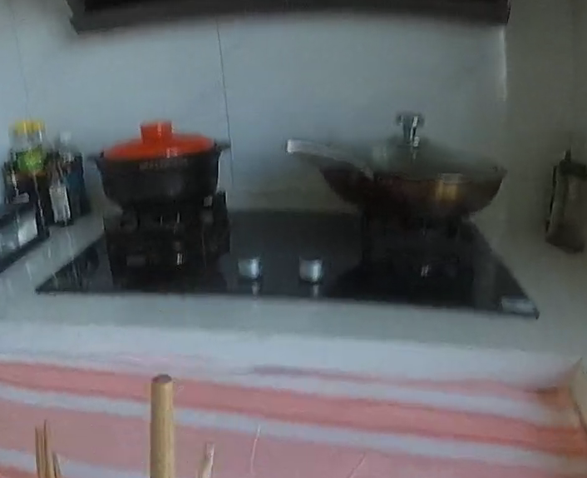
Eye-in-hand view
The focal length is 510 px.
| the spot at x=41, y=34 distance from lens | 104.5 cm |
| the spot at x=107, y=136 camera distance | 111.7 cm |
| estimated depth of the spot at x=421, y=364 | 58.6 cm |
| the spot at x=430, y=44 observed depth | 101.5 cm |
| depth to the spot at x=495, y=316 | 65.6 cm |
